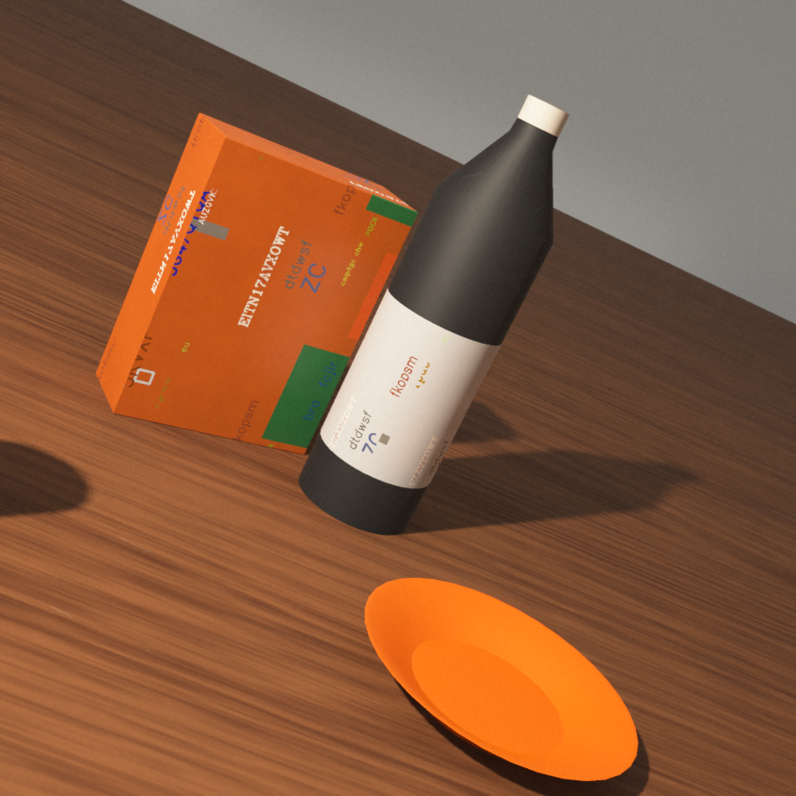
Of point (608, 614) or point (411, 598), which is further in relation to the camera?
point (608, 614)

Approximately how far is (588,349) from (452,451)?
898mm

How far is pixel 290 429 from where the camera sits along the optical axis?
801mm

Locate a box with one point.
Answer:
(251, 290)

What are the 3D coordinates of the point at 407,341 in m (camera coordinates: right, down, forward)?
(0.006, -0.038, 0.703)

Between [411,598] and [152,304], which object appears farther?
[152,304]

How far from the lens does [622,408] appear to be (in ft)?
4.943

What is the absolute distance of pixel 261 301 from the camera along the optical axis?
2.427ft

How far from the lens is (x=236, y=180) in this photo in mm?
691

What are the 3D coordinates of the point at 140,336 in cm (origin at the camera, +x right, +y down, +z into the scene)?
(-17.5, -4.2, 72.1)

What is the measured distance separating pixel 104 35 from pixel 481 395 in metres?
2.204

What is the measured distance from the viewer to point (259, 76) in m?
4.164

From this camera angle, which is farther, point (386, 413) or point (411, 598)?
point (386, 413)

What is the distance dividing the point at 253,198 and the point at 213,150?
1.58 inches

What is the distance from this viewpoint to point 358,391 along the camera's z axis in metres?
0.725

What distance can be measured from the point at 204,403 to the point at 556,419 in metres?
0.614

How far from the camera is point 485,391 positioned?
4.098 feet

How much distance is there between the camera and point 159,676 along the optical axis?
49.4cm
